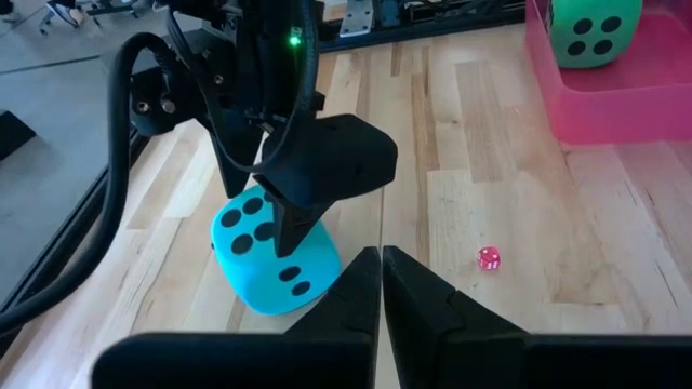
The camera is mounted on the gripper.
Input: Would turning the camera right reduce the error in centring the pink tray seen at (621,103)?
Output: yes
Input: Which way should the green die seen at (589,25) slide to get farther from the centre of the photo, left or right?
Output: right
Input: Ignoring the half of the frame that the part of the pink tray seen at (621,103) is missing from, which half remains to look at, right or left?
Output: right
